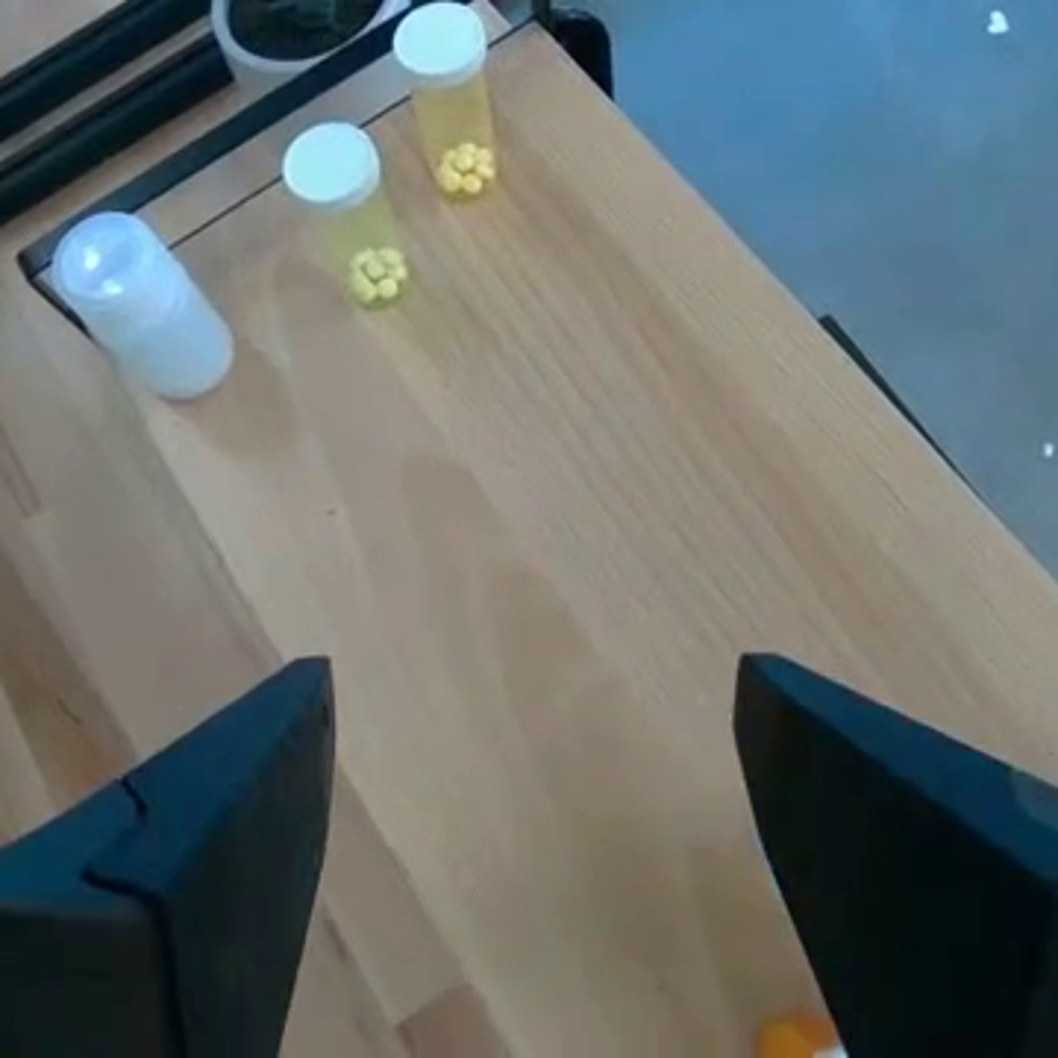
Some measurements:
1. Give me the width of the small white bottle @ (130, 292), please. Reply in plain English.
0.03 metres or so.
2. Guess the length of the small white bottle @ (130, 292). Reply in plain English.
About 0.06 metres, I think.
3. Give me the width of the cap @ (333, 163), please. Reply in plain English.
0.03 metres wide.
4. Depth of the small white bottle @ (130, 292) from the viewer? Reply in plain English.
0.27 metres.
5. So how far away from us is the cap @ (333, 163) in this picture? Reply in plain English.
Estimated at 0.26 metres.
